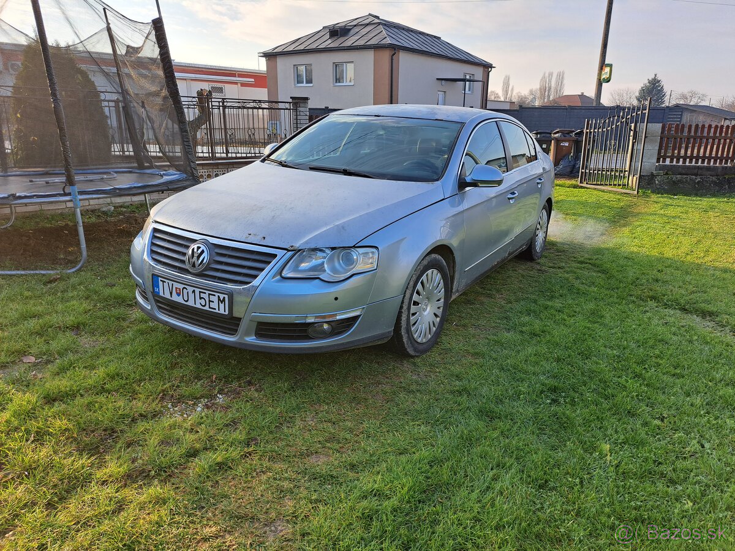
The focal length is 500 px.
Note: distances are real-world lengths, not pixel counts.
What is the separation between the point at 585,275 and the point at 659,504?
11.9 ft

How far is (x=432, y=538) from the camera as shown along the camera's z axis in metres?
1.99

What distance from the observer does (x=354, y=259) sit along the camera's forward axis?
2.92 meters

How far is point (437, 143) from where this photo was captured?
13.4 ft

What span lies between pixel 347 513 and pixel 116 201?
283 inches

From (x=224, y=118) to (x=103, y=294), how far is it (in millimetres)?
7199

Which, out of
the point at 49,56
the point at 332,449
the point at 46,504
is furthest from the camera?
the point at 49,56

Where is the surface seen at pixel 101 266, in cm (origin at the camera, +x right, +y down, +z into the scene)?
(-275, -10, 521)

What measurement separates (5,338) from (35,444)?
1441 mm

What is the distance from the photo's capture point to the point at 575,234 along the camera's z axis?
7672 millimetres

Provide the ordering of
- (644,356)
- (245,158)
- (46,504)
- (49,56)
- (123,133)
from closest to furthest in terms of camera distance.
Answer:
(46,504) → (644,356) → (49,56) → (123,133) → (245,158)

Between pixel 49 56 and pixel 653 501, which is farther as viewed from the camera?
pixel 49 56

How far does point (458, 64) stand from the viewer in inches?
1310

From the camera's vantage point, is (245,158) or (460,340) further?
(245,158)

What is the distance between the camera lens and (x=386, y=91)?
2866 centimetres

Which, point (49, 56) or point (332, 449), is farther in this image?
point (49, 56)

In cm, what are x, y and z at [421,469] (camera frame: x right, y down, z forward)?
(25, 91, 236)

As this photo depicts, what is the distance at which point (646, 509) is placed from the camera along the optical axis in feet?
7.17

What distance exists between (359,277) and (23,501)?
6.07 ft

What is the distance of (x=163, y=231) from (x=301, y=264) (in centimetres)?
105

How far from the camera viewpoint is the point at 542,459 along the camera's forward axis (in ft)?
8.05

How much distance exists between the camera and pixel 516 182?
15.9 feet

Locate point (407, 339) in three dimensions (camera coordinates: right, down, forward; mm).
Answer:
(262, 425, 3354)
